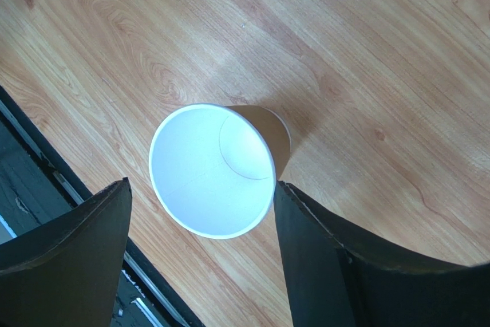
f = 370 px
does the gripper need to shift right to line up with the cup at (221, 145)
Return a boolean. true
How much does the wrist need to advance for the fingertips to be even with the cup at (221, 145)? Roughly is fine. 12 cm
